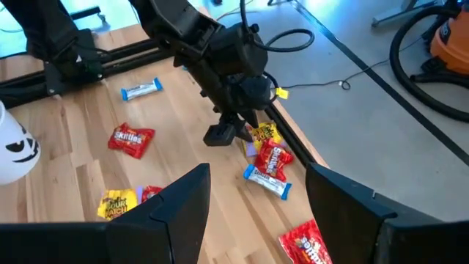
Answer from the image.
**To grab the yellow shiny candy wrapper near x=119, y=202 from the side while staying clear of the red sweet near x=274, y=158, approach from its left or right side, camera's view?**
Left

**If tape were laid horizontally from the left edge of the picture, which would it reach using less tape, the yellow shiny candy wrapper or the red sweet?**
The yellow shiny candy wrapper

